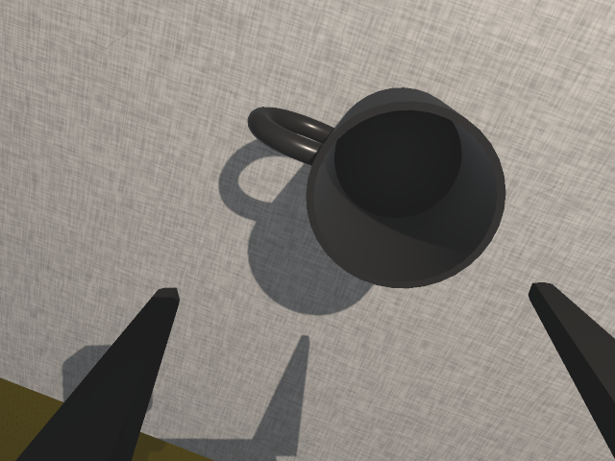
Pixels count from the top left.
The separation between the fingertips and point [414, 1] measures 16.9 centimeters.
The separation between the fingertips and the mug seen at [394, 185] measures 14.5 centimeters.
The separation between the fingertips and point [171, 411] measures 28.7 centimeters.
The separation between the fingertips and point [175, 440] measures 30.9 centimeters.
